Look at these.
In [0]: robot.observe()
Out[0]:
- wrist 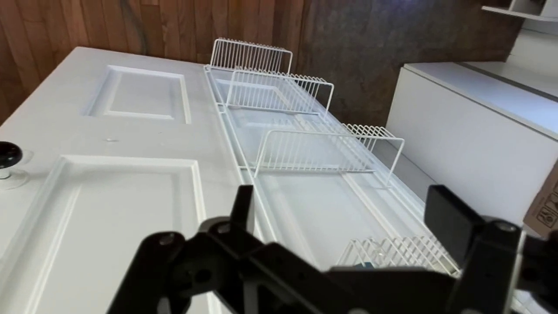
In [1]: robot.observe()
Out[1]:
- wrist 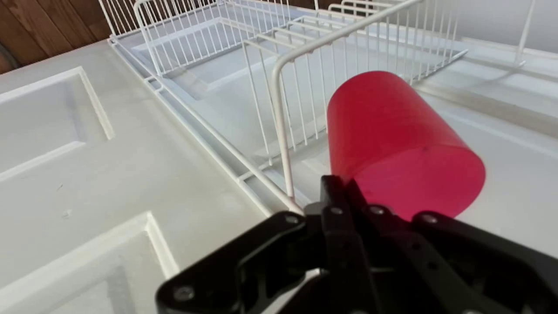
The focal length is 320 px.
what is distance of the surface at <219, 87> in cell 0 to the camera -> 1.011 meters
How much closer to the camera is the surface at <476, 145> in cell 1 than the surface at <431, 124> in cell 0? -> 1.026 meters
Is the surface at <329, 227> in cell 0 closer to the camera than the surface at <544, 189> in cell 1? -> nope
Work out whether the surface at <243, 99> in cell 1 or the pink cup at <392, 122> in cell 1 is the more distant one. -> the surface at <243, 99> in cell 1
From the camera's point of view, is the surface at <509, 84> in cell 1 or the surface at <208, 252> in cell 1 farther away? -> the surface at <509, 84> in cell 1
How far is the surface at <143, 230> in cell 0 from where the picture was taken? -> 0.442 meters
